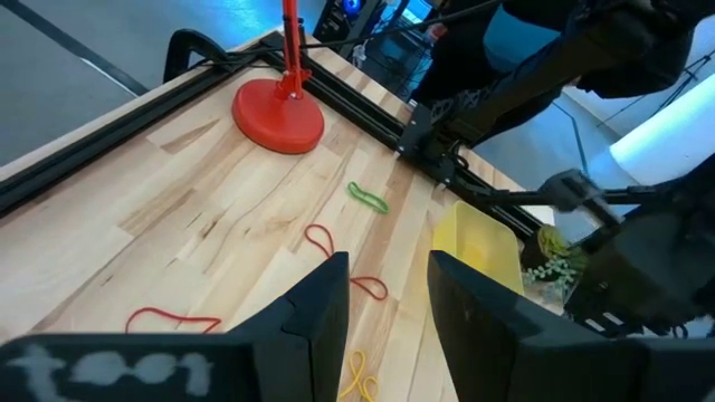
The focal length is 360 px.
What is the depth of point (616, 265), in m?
0.262
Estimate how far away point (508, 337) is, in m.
0.062
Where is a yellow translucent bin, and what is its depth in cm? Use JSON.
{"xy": [473, 236], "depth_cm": 64.3}
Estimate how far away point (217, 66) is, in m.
0.579
